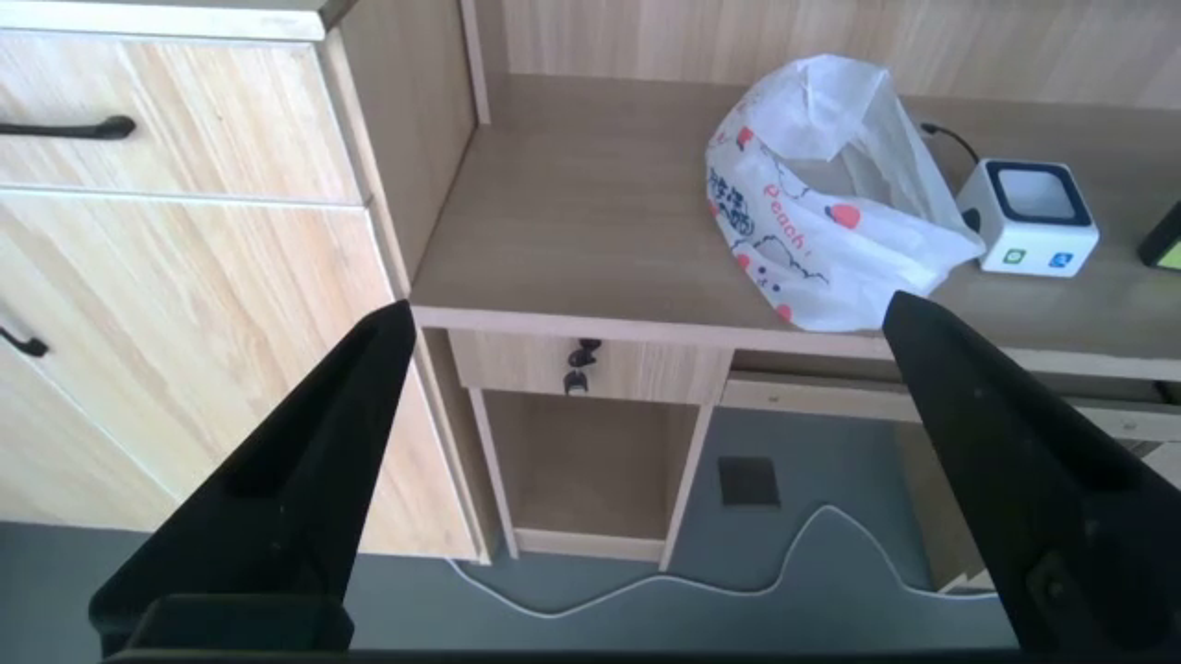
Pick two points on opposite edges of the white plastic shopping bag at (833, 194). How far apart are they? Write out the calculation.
Real size ~ 21.4 cm
Edge pixels: (732, 252), (924, 144)
Apparent size = sqrt((924 - 732)**2 + (252 - 144)**2) = 220 px
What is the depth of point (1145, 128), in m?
0.719
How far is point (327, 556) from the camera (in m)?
0.091
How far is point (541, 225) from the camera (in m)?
0.586
